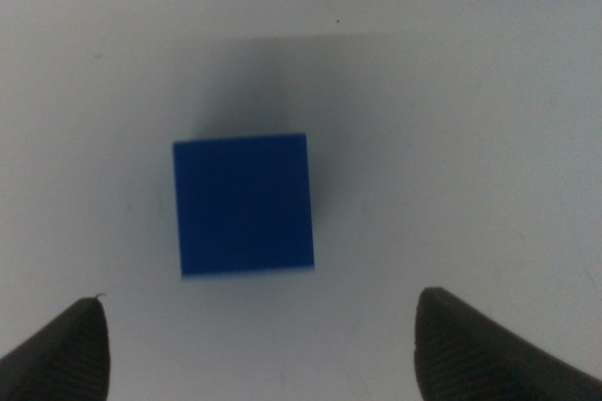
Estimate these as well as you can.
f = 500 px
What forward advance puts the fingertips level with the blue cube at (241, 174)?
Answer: Something like 3.2 inches.
